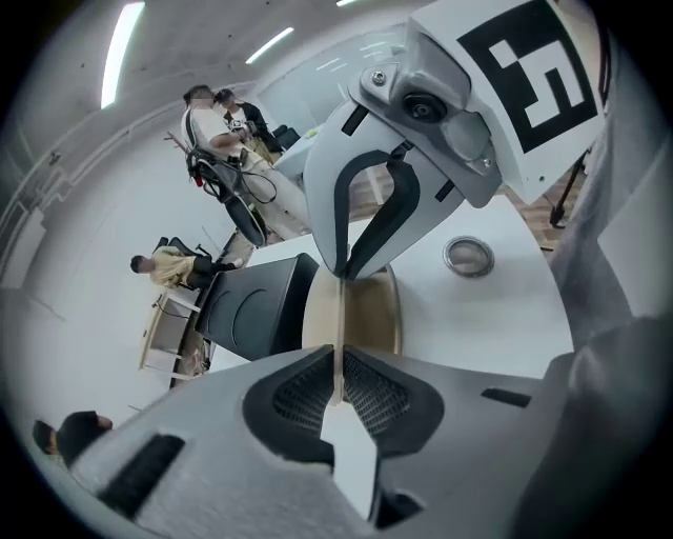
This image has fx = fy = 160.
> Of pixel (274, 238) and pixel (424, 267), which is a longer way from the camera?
Pixel (274, 238)
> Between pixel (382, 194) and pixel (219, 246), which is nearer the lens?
Pixel (382, 194)
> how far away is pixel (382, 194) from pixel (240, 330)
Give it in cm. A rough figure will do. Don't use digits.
One hundred sixty-one centimetres
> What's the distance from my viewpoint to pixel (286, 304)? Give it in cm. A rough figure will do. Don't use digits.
Sixteen centimetres
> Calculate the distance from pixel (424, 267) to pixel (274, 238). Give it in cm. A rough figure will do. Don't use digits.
One hundred ninety-nine centimetres
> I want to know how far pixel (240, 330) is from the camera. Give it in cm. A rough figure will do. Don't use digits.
Eighteen centimetres
